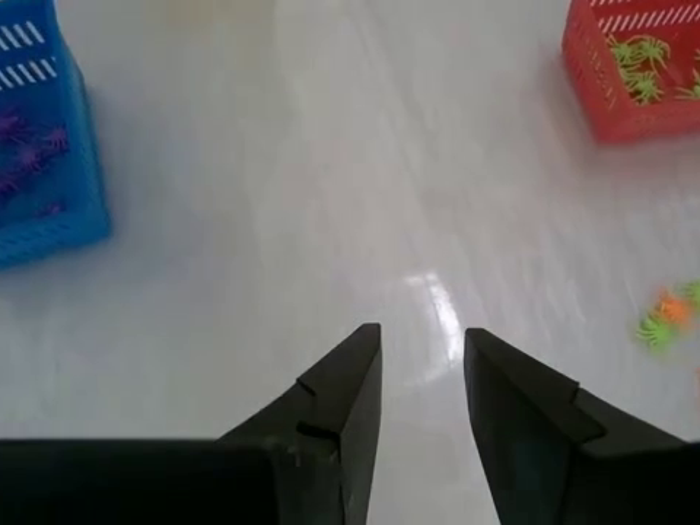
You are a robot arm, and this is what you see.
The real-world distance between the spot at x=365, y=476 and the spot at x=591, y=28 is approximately 32 centimeters.
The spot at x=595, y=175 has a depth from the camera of 31 centimeters.
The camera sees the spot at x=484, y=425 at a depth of 9 centimeters.
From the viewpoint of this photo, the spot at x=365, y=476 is 8 centimeters away.
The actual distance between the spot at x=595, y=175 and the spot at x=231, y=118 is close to 25 centimeters.
